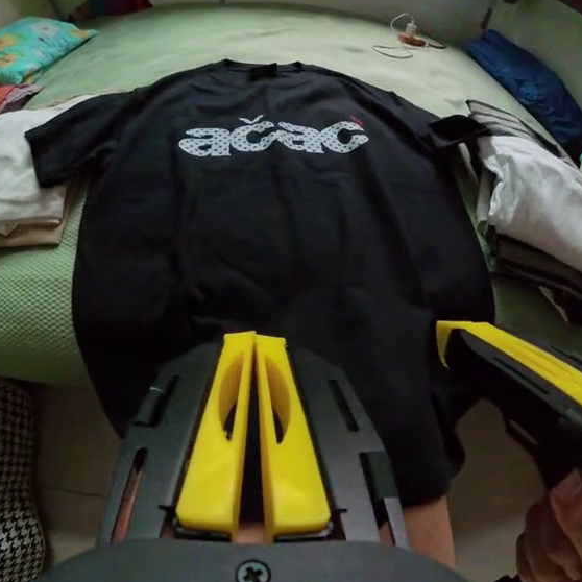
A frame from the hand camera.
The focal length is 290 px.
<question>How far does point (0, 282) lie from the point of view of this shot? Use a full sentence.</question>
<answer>From where the picture was taken, point (0, 282) is about 309 mm away.</answer>
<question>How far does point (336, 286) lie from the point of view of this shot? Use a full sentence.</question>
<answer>From where the picture was taken, point (336, 286) is about 349 mm away.</answer>
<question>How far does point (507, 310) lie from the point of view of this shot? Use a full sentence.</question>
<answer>From where the picture was taken, point (507, 310) is about 384 mm away.</answer>
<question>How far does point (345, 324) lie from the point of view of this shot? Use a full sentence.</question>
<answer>From where the picture was taken, point (345, 324) is about 324 mm away.</answer>
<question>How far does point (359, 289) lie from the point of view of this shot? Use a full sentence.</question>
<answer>From where the picture was taken, point (359, 289) is about 345 mm away.</answer>
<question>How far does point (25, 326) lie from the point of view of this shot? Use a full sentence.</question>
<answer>From where the picture was taken, point (25, 326) is about 300 mm away.</answer>
